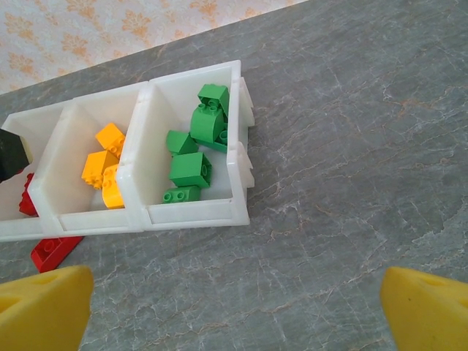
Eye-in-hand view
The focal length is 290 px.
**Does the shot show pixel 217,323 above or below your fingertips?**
Below

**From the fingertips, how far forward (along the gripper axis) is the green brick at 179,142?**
Roughly 26.4 centimetres

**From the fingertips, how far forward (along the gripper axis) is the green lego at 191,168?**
Roughly 22.4 centimetres

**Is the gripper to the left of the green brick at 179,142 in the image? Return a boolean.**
False

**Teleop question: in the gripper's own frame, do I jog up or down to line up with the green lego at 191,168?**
Down

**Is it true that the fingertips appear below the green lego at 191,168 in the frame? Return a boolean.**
True

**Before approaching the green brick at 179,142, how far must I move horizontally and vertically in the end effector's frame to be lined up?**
7.1 centimetres to the left, 4.8 centimetres down

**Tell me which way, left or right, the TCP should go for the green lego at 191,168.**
Left

